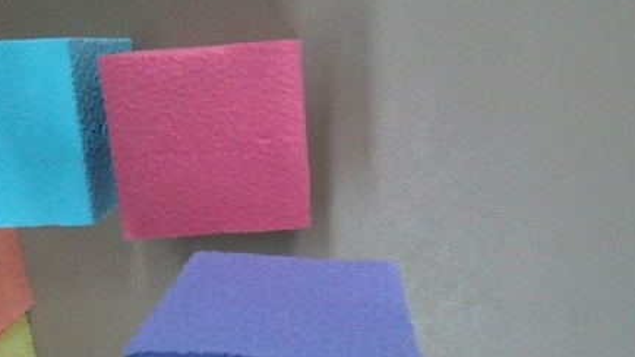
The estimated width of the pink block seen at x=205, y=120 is 6 cm.
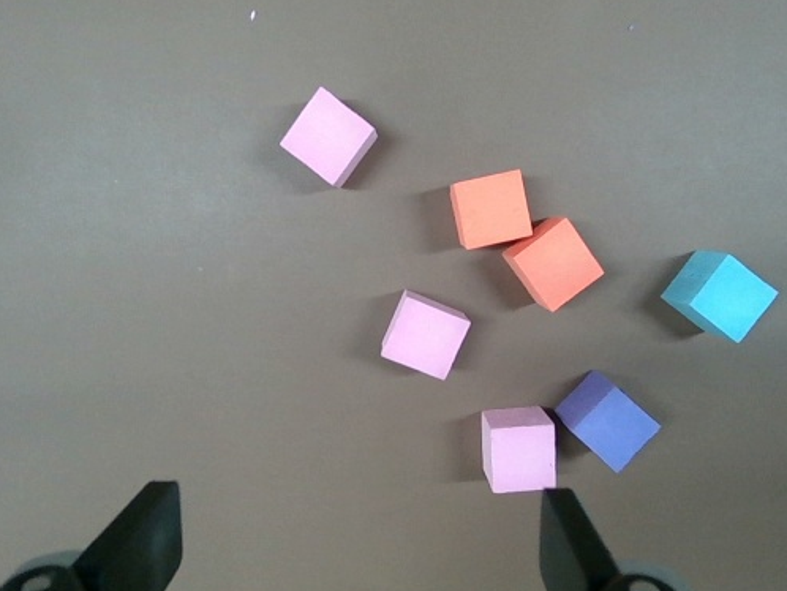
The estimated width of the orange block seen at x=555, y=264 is 6 cm.
